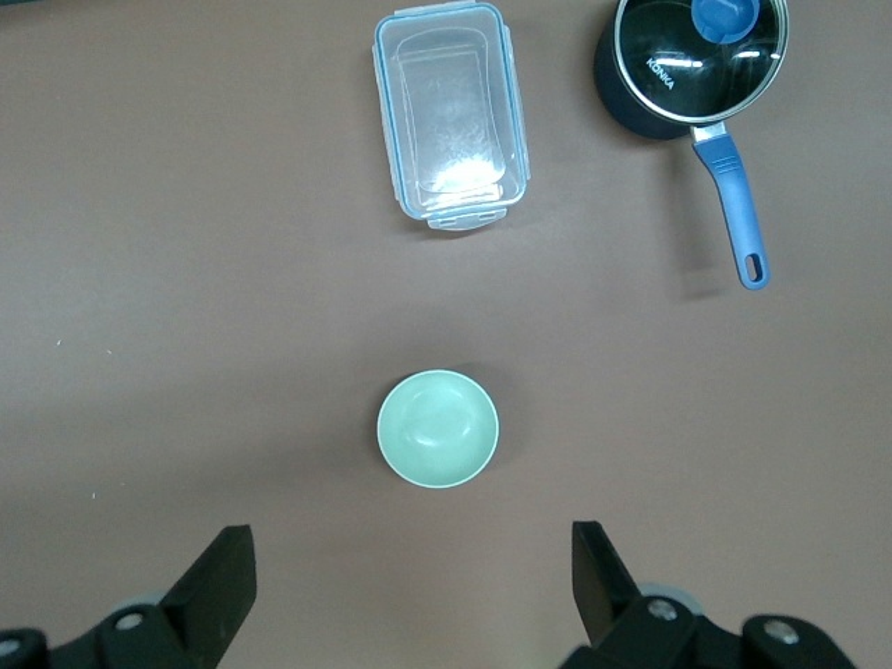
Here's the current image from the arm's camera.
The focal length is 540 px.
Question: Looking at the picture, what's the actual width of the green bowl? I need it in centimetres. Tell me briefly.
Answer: 13.8 cm

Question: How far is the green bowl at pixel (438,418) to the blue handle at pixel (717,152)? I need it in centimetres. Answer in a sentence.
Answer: My estimate is 41.2 cm.

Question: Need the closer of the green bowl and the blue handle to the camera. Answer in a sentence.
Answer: It's the blue handle.

